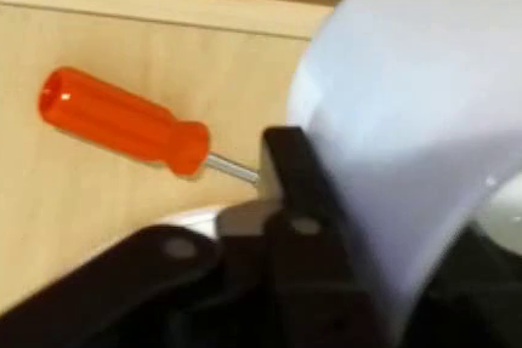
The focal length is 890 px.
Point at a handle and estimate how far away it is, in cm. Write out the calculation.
Pixel: (102, 113)
Endpoints: (43, 88), (204, 158)
Apparent size = √((204 - 43)² + (158 - 88)²) = 176 px
Real size ≈ 9.0 cm
Depth = focal length × real size / apparent size = 890 × 9.0 / 176 = 45.5 cm
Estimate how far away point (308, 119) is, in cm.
16.5
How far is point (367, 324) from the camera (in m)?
0.10
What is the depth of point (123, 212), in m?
0.48
